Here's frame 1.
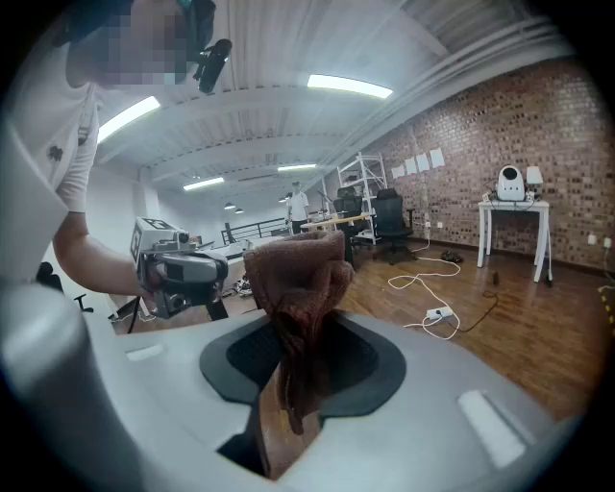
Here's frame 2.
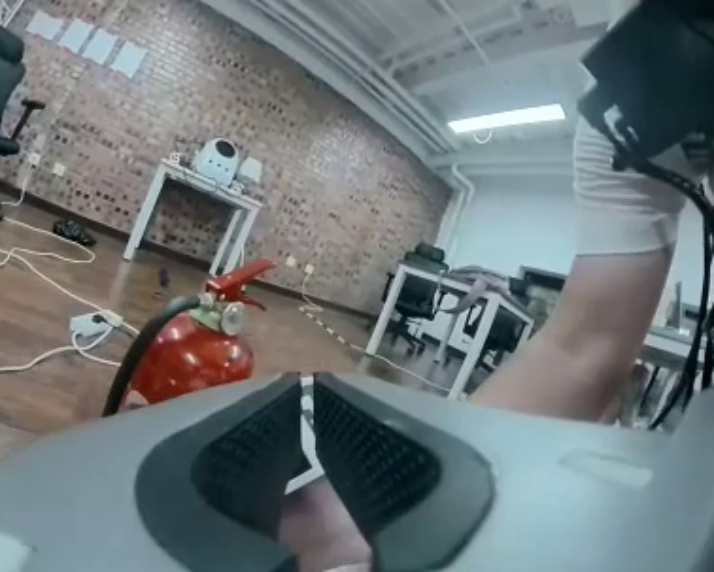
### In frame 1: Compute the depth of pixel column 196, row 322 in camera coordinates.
116.7 cm

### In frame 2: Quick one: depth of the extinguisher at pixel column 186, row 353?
20.7 cm

